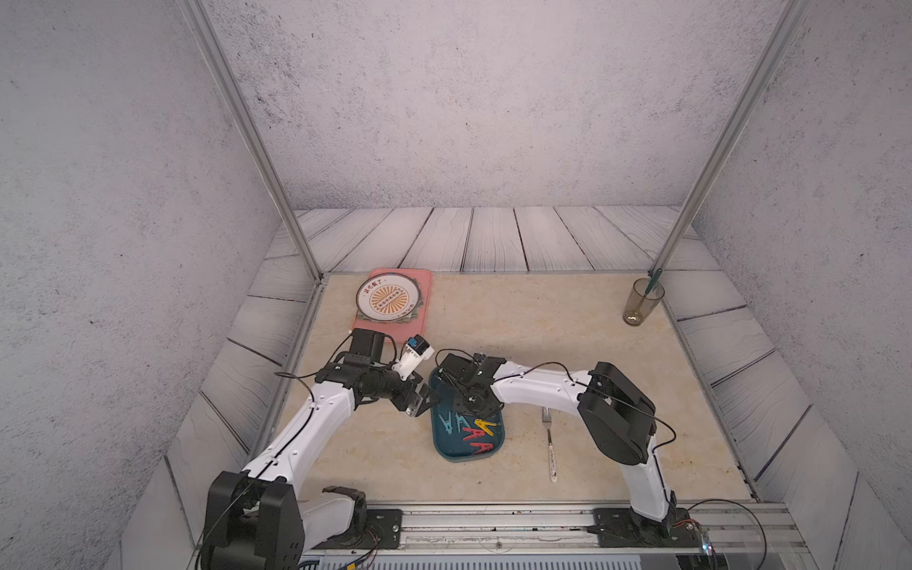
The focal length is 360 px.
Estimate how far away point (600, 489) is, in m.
0.80
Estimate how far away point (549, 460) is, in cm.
83.7
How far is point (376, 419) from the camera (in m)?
0.91
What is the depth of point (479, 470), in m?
0.83
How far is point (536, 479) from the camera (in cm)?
81.2
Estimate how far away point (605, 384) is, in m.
0.56
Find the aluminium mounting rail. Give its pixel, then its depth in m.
(550, 527), 0.759 m
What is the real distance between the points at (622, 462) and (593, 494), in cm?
33.5
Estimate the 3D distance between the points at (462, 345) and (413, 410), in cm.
35.3
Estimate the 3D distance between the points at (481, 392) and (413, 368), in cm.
16.2
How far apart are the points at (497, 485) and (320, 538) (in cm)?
39.6
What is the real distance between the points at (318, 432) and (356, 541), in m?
0.36
